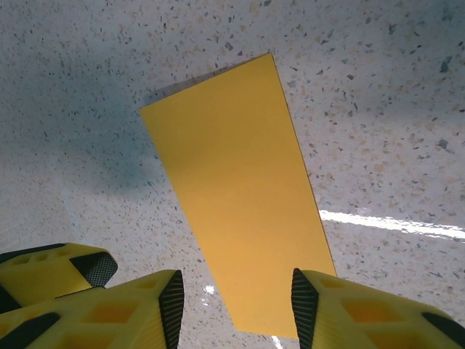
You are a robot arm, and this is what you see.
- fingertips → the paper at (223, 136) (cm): 10
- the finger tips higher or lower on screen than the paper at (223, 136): lower
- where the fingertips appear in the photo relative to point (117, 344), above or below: above
